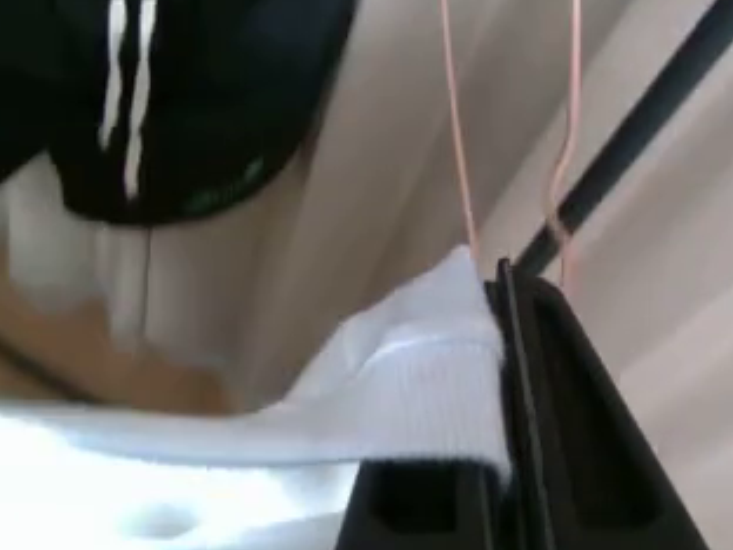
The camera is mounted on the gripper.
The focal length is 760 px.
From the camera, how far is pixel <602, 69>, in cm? 65.9
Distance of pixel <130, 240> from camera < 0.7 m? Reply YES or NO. NO
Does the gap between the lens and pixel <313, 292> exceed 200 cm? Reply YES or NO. NO
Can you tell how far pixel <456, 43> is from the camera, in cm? 76.7
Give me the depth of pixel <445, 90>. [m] 0.816
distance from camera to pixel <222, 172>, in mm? 743
